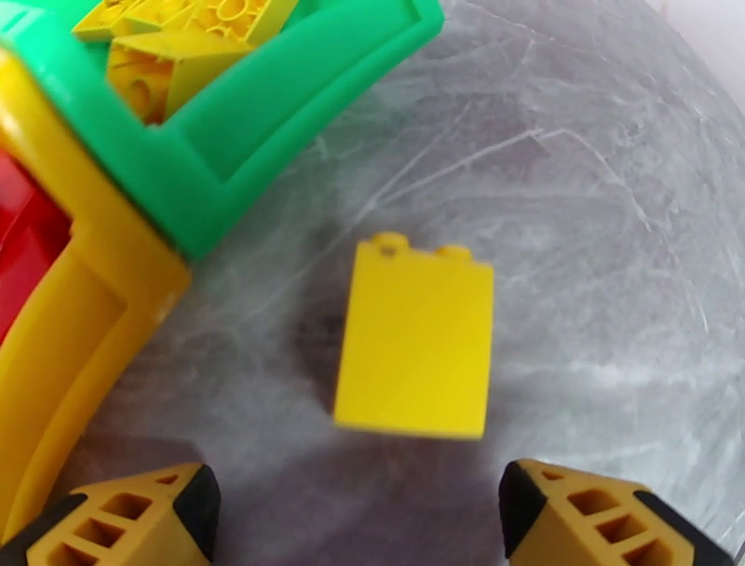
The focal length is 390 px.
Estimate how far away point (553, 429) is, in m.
0.108
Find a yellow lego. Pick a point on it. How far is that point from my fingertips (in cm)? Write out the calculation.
Where the fingertips would meet: at (370, 482), depth ≈ 9.0 cm
Yellow lego: at (417, 334), depth ≈ 8.0 cm
Forward = object depth - fingertip depth = 8.0 - 9.0 = -1.0 cm
Right of the fingertips ≈ 0.9 cm
Down from the fingertips ≈ -3.9 cm
Straight-line distance = sqrt(forward^2 + right^2 + down^2) = sqrt((-1.0)^2 + 0.9^2 + (-3.9)^2) = 4.1 cm
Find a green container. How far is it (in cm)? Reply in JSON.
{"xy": [192, 171], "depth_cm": 7.2}
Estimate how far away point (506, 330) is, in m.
0.116
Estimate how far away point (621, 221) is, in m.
0.134
